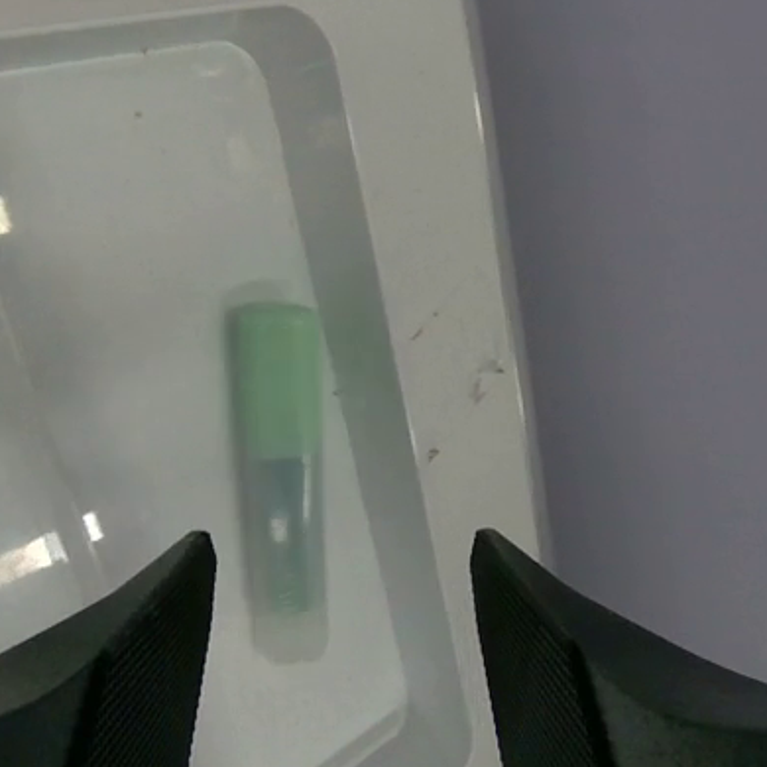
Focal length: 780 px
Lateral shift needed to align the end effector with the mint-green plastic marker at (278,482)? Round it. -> Roughly 2cm to the left for the mint-green plastic marker at (278,482).
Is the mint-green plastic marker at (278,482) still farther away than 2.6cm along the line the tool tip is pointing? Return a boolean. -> true
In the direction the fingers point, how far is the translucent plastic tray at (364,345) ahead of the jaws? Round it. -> Approximately 9cm.
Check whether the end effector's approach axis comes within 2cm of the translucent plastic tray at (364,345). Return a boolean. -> false
